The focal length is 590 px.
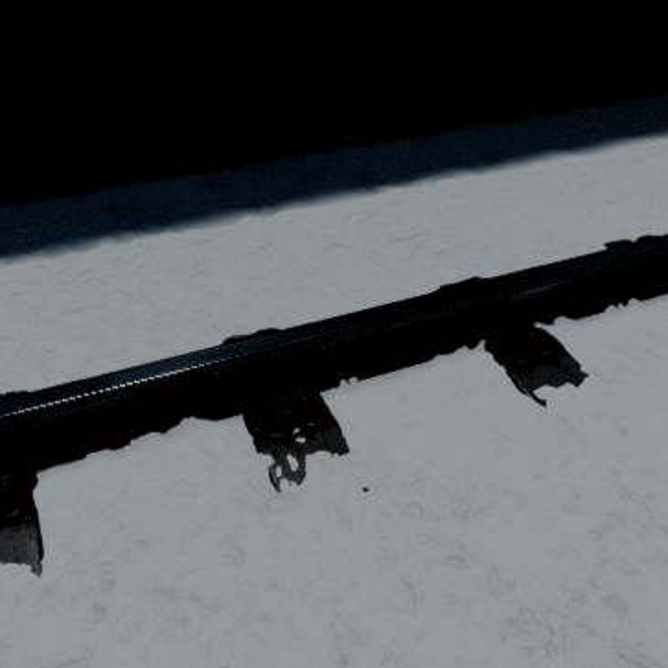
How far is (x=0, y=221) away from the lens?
8.69 ft

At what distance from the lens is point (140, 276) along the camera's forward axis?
2282 millimetres

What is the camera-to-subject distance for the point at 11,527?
1.43 metres

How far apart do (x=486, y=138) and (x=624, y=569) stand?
110 inches

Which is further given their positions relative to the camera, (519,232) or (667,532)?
(519,232)

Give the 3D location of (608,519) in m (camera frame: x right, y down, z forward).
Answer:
(0.66, 0.44, 1.69)

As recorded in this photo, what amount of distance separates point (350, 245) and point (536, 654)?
1608 millimetres

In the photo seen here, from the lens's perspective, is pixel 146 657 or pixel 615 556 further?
pixel 615 556

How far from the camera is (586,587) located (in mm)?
1554

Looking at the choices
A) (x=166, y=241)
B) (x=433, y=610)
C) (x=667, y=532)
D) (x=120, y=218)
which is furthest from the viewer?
(x=120, y=218)

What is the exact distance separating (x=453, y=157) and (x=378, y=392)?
6.97 ft

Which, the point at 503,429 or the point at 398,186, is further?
the point at 398,186

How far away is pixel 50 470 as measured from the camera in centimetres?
155

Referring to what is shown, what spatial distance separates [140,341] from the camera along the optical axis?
1947mm

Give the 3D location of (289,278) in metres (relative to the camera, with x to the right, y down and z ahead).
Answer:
(-0.18, -0.23, 2.31)

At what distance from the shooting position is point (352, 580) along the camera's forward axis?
1.50m

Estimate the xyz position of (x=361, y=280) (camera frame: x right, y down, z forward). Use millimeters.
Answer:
(96, -219, 2326)

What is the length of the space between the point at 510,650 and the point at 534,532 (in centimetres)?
30

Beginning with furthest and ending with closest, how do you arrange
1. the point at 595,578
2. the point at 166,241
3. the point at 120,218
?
the point at 120,218 → the point at 166,241 → the point at 595,578

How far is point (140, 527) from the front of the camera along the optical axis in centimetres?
149

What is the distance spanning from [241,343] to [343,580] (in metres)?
0.66

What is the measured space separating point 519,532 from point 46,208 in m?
2.48

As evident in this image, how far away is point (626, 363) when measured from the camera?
2116 millimetres
